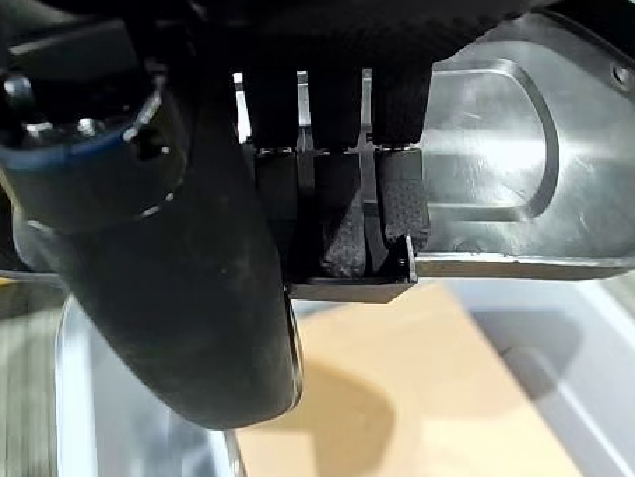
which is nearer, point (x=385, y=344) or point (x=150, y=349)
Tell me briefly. Should be point (x=150, y=349).
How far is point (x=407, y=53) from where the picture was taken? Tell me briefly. Point (x=407, y=53) sits about 0.067 meters away.
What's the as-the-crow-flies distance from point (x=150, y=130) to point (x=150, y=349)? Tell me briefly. About 0.040 meters, straight-line.
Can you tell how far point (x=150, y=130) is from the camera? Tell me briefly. Close to 0.050 meters.
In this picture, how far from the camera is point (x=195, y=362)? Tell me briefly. It's roughly 0.076 meters from the lens.
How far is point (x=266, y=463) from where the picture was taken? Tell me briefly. I'd say 0.336 meters.
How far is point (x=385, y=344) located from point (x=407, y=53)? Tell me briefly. Best guess: 0.368 meters.
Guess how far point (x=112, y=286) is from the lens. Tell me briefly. Somewhere near 0.063 meters.
